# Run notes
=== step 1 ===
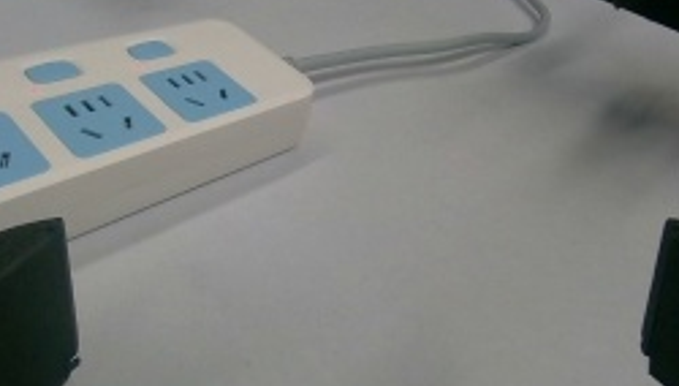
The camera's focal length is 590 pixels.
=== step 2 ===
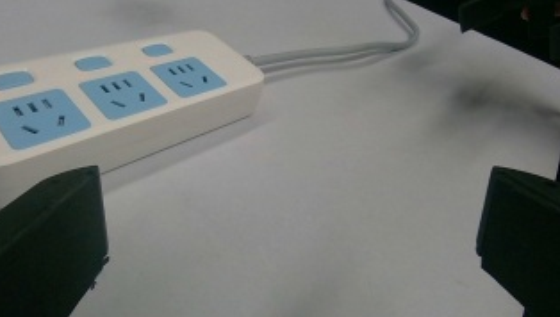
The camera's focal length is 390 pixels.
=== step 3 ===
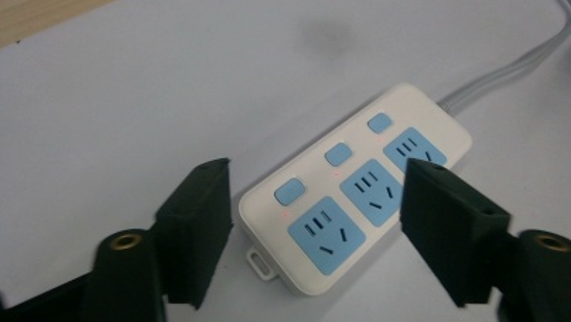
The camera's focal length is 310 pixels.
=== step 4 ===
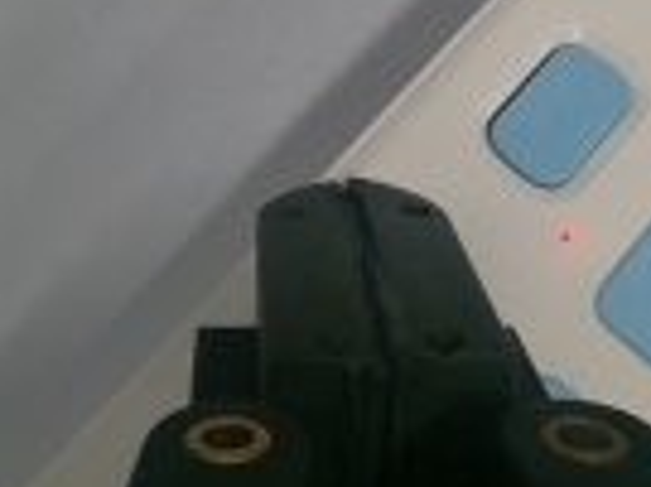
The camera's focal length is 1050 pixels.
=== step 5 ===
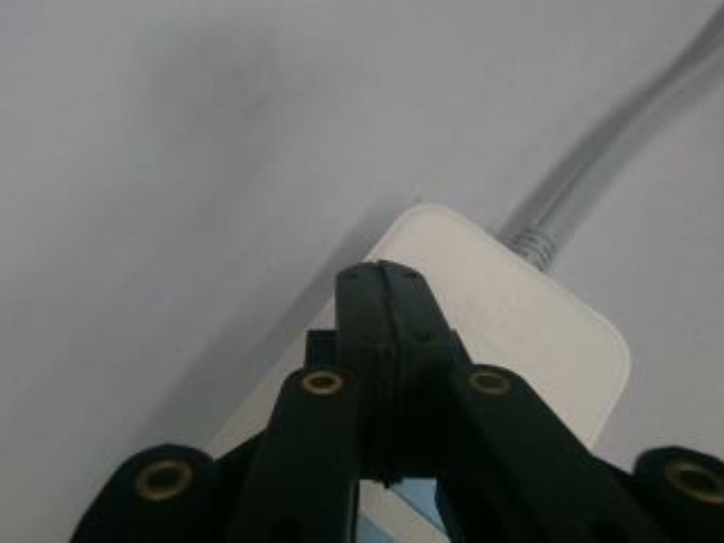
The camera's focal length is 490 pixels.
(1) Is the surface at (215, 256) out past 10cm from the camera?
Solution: yes
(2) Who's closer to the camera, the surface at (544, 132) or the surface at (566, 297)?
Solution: the surface at (566, 297)
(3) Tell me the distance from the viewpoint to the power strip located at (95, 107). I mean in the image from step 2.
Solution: 18.4cm
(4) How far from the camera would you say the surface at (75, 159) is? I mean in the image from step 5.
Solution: 15.7cm
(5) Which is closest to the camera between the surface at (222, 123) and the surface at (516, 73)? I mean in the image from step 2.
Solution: the surface at (222, 123)
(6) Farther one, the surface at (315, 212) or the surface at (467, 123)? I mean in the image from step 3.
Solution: the surface at (467, 123)
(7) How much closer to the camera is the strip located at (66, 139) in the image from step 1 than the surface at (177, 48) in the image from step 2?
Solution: 5.9cm
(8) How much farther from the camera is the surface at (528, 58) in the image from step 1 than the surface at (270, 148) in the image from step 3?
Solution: 17.7cm
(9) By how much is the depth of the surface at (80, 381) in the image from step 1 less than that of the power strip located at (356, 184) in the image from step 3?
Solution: 3.5cm
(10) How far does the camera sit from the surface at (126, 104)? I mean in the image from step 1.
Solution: 20.8cm
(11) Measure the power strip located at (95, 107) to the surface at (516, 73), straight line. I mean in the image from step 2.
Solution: 45.9cm
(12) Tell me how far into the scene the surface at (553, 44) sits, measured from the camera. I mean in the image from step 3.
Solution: 32.5cm
